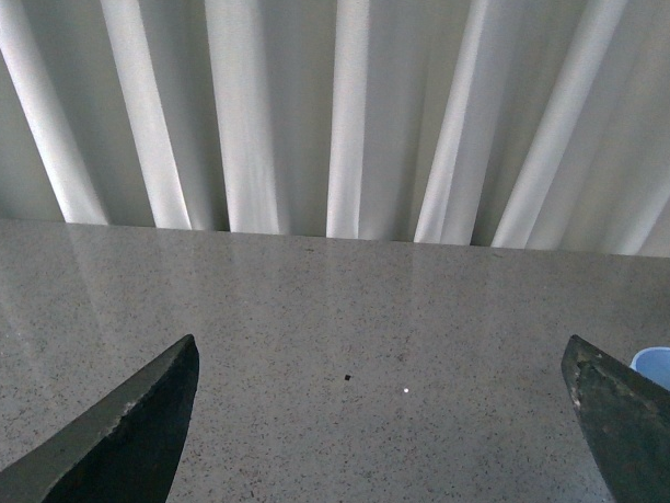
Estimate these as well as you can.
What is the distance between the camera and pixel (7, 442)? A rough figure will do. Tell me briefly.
Somewhere near 364 millimetres.
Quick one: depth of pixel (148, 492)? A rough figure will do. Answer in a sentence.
The camera is 78 millimetres from pixel (148, 492).
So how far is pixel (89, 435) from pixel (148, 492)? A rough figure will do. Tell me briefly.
Estimated: 19 millimetres.
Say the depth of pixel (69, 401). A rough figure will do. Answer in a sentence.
The camera is 400 millimetres from pixel (69, 401).
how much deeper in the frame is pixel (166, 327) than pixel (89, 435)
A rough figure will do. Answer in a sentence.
Pixel (166, 327) is 425 millimetres farther back.
